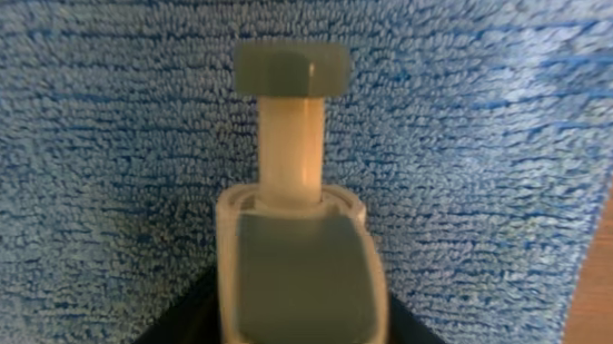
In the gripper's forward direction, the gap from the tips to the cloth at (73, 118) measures 0.3 inches.
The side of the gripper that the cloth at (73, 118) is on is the left.
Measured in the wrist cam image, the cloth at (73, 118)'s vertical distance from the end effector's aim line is 1.7 inches up.
